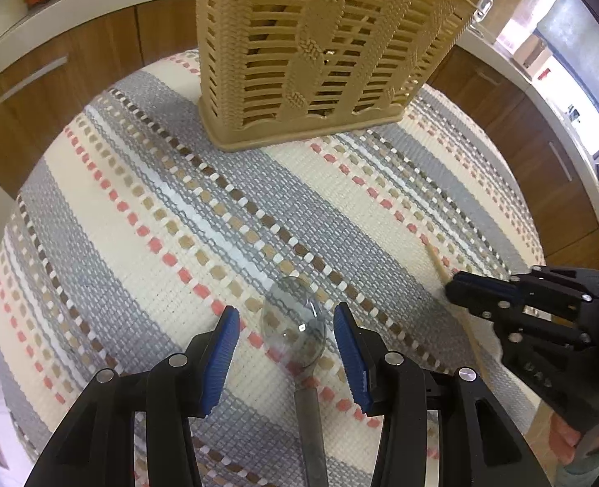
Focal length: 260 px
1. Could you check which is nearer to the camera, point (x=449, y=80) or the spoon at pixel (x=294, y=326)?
The spoon at pixel (x=294, y=326) is the nearer one.
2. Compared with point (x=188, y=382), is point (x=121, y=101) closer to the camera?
no
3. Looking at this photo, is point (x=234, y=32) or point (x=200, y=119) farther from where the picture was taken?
Point (x=200, y=119).
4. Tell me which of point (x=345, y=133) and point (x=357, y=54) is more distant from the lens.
Point (x=345, y=133) lies farther out.
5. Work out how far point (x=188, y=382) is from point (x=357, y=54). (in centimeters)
approx 17.7 centimetres
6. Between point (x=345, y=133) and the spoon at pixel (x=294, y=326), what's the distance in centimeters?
roughly 15.0 centimetres
